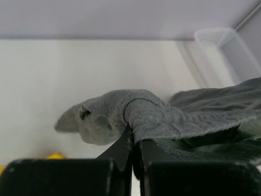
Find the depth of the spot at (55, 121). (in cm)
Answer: 56.7 centimetres, roughly.
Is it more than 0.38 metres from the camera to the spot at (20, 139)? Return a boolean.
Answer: True
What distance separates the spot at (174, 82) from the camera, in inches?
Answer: Approximately 30.0 inches.
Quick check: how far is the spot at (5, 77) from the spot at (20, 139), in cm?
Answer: That's roughly 20.6 centimetres.
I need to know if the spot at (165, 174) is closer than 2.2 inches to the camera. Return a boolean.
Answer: True
